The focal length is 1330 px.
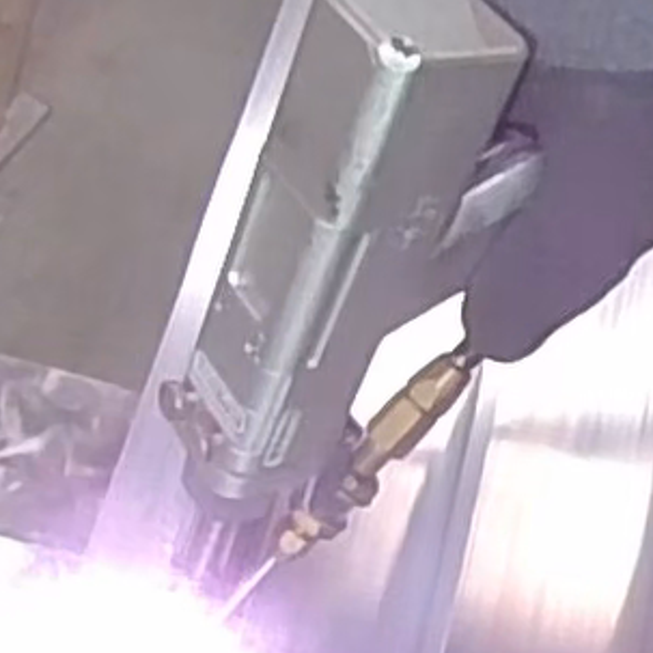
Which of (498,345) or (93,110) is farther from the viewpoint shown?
(93,110)

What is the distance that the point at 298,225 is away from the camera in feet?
0.972

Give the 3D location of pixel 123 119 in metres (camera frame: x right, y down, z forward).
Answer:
(-0.255, -0.259, 1.680)

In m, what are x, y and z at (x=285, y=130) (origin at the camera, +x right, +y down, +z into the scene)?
(-0.009, -0.043, 0.296)

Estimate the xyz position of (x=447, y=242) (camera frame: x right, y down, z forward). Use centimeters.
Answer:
(2.8, -1.9, 31.3)

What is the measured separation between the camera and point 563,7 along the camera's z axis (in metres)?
0.291

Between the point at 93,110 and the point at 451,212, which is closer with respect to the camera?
the point at 451,212

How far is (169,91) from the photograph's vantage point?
1714 millimetres

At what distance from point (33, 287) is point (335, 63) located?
1302 millimetres

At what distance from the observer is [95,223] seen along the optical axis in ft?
5.235

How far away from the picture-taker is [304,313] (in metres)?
0.307

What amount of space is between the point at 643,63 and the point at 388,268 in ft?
0.231

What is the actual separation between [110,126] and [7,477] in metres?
1.036

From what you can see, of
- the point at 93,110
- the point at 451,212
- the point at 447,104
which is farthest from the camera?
the point at 93,110

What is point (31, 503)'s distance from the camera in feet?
2.261

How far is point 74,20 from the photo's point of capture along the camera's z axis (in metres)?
1.770

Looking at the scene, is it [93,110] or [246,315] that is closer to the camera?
[246,315]

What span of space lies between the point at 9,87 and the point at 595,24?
4.995 feet

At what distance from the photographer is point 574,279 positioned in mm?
323

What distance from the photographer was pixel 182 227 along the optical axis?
5.273ft

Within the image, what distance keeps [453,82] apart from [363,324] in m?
0.066

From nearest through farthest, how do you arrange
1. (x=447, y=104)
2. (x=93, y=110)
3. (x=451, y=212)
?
(x=447, y=104) → (x=451, y=212) → (x=93, y=110)

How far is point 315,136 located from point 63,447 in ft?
1.488
